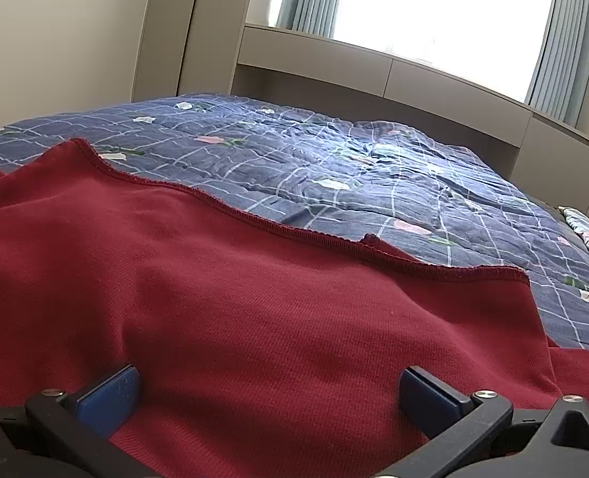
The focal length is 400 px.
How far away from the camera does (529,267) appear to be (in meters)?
0.419

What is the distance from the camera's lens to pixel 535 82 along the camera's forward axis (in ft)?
6.120

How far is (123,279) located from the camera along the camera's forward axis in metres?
0.179

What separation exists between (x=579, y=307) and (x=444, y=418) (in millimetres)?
358

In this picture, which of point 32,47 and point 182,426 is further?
point 32,47

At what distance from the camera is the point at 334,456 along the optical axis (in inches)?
4.88

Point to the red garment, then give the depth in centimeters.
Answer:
(212, 292), 18.4 centimeters

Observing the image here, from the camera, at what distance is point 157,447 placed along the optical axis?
0.382 feet

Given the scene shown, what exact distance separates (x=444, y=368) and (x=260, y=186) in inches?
13.26

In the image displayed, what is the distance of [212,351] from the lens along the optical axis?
6.02 inches

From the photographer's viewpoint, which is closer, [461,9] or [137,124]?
[137,124]

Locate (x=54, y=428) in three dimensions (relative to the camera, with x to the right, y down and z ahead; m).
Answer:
(-0.049, 0.038, 0.065)

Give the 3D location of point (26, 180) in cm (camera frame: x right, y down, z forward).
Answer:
(-19.9, -4.8, 24.9)

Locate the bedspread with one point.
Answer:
(373, 174)

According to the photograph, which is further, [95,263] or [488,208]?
[488,208]

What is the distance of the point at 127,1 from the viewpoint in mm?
1581

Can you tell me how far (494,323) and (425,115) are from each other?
1766mm

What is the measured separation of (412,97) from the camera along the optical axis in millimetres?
1685

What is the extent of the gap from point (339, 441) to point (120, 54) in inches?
80.89
